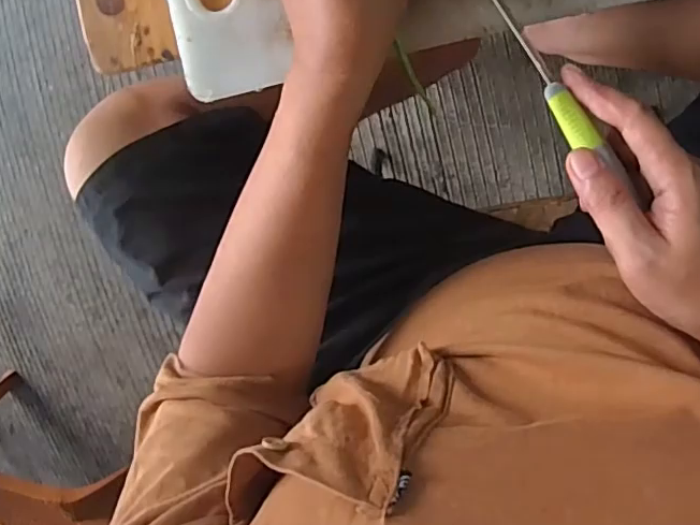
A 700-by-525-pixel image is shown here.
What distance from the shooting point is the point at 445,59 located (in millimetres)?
685

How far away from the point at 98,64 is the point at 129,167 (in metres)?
0.09

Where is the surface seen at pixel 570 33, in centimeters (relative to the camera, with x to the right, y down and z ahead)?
(23.8, -24.2, 65.3)

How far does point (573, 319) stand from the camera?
354 mm

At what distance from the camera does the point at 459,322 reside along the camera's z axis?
0.38m

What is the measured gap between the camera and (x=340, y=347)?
51.9 centimetres

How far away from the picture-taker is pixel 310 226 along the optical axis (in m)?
0.39

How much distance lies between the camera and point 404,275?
22.10 inches

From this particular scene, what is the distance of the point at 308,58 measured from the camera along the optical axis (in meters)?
0.36

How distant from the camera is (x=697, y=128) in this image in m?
0.44

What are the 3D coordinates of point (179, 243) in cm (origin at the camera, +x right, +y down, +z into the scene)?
(-13.3, -1.2, 51.0)

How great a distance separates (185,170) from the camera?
0.51 metres

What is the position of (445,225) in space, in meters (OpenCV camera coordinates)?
(0.084, -0.032, 0.583)
